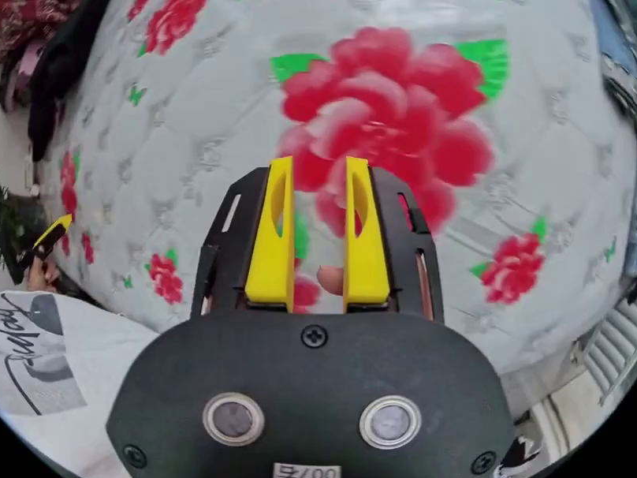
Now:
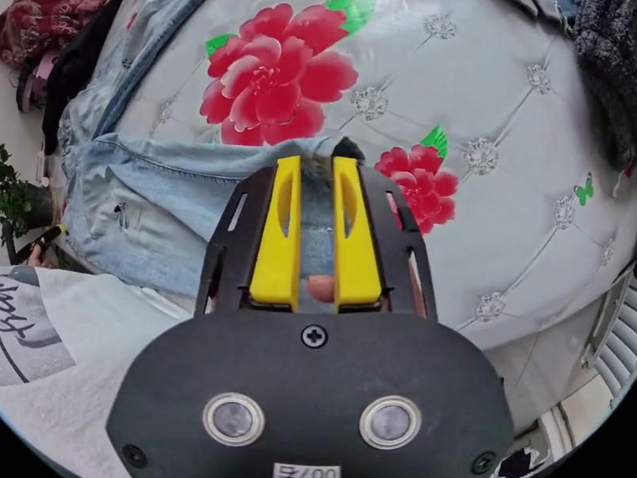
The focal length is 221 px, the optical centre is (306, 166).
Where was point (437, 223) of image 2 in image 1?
[525, 294]
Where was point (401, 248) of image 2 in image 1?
on the gripper
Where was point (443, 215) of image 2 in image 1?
[530, 288]
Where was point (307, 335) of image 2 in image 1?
on the gripper
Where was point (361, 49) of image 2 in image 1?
[494, 124]
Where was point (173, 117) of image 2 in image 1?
[226, 166]
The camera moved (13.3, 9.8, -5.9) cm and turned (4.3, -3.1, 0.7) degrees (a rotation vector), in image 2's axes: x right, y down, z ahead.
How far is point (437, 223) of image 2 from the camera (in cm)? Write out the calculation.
In image 1: (525, 294)
Lens distortion: too large to triangulate
Depth by eye ~ 17.9 cm
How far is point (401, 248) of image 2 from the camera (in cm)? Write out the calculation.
In image 1: it moves with the camera, so can't triangulate
Depth by eye ~ 7.0 cm
